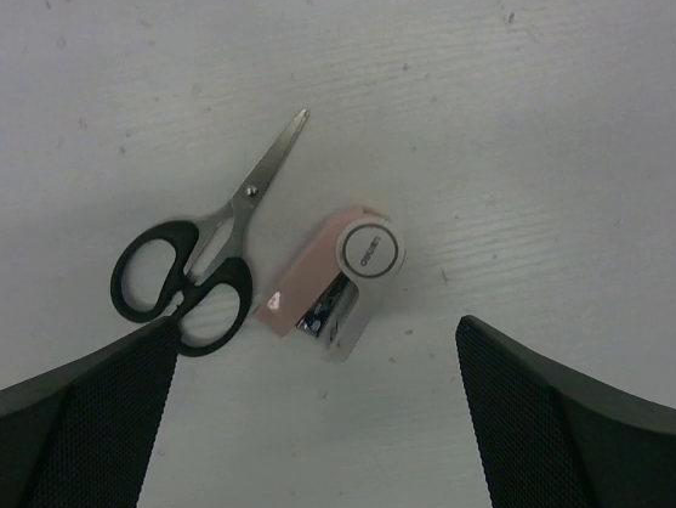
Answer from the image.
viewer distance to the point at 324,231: 181 millimetres
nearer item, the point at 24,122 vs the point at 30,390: the point at 30,390
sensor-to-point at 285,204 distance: 200 millimetres
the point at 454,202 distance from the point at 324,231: 59 millimetres
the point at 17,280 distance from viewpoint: 206 millimetres
